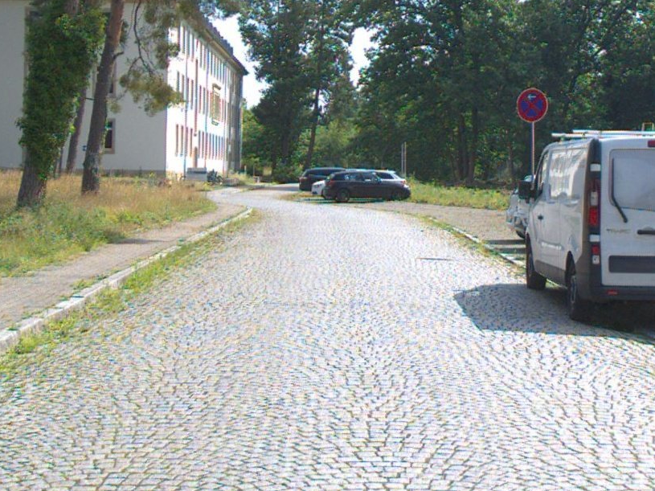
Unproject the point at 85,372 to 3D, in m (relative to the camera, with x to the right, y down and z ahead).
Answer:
(-1.74, 0.87, 9.50)

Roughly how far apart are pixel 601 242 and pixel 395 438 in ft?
22.1

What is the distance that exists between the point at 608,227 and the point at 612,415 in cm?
572

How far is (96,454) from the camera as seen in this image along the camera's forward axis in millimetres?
6904

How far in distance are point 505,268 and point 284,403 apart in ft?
39.8

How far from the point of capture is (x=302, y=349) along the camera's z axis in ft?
34.8

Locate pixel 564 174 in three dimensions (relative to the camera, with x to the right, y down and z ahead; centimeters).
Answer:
(276, -78, 1499)

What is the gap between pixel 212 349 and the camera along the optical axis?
10653 millimetres

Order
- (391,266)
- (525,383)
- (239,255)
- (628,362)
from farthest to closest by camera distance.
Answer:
(239,255)
(391,266)
(628,362)
(525,383)

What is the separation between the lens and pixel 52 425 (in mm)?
7647

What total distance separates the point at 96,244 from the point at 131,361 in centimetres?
1270

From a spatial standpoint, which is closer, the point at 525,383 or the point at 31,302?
the point at 525,383

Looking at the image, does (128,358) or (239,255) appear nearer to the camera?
(128,358)

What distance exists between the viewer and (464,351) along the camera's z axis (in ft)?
35.1

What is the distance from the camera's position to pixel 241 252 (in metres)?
22.4

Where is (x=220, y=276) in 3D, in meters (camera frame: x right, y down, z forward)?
(-1.44, 0.40, 17.57)

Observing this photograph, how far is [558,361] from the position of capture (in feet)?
33.3

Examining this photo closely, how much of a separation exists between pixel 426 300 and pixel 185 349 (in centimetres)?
455

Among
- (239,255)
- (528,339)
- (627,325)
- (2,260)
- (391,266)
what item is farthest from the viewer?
(239,255)

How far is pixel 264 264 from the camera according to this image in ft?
64.4

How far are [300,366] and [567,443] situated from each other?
118 inches

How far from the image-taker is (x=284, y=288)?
15.8m
